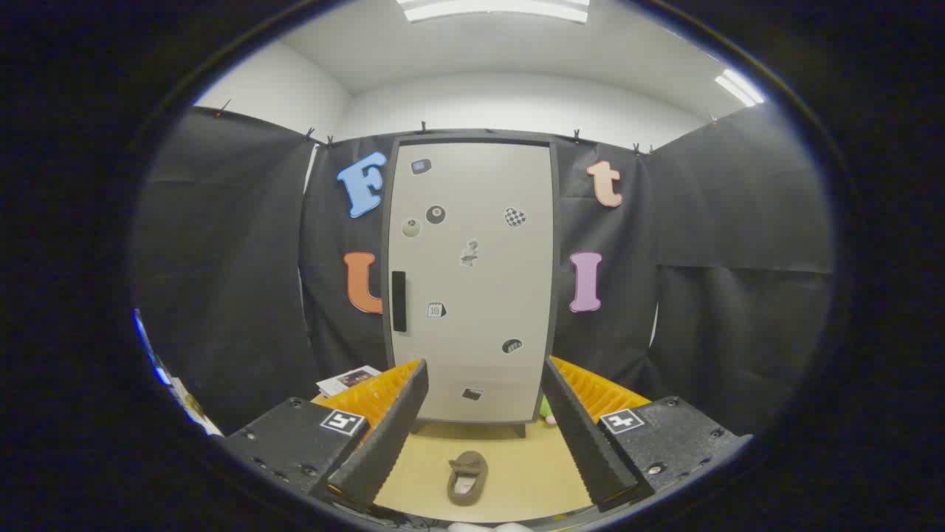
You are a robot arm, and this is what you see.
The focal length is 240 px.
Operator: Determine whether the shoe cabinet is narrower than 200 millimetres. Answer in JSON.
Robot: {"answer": false}
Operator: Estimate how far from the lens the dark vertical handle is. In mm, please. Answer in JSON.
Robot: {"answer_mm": 509}
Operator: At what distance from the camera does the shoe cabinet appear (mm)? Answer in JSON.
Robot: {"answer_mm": 504}
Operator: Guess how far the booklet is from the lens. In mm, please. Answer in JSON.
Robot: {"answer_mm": 697}
